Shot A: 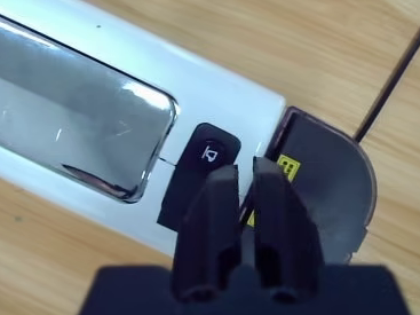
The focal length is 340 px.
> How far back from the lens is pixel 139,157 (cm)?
14.5 centimetres
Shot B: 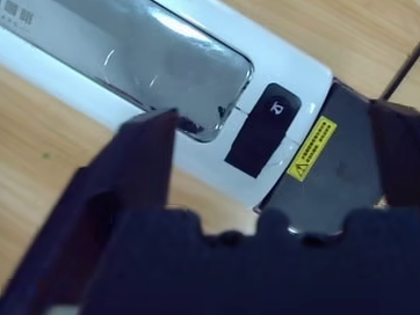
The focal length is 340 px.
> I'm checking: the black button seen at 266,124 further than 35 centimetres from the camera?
No
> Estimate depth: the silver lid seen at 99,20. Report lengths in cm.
17.8 centimetres
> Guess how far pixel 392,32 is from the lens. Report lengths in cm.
35.9 centimetres
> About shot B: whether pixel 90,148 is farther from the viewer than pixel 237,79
Yes
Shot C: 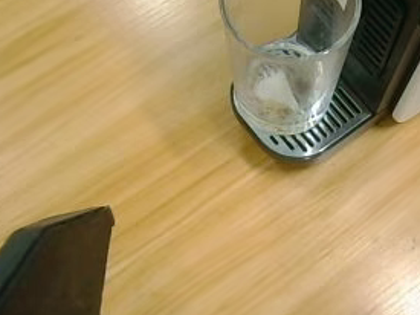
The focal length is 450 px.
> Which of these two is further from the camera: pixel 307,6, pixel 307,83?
Pixel 307,6
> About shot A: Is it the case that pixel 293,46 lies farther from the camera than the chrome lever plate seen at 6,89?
Yes
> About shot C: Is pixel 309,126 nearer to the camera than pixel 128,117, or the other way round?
Pixel 309,126
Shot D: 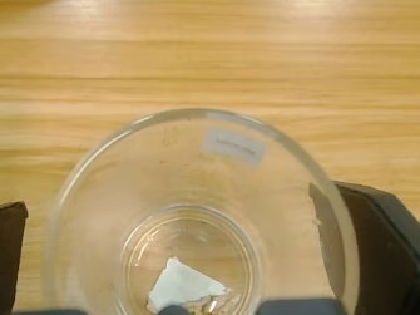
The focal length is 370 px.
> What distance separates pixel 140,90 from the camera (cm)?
19.0 centimetres
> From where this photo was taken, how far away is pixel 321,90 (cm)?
19.8 centimetres
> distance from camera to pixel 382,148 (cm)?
18.9 centimetres
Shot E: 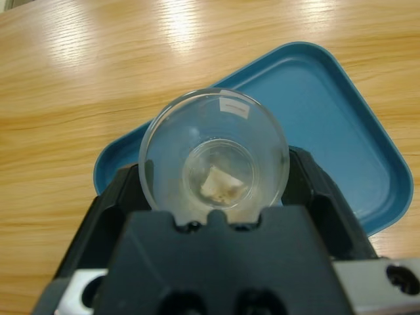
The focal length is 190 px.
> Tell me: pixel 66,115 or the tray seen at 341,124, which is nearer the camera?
The tray seen at 341,124
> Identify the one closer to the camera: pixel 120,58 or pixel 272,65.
Pixel 272,65
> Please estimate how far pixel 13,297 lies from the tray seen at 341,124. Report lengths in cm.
37.2 centimetres
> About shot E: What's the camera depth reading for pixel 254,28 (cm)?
18.9 centimetres
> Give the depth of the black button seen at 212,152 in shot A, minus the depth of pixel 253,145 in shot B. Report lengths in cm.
-3.3 centimetres
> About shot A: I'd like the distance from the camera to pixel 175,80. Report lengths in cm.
15.1 centimetres
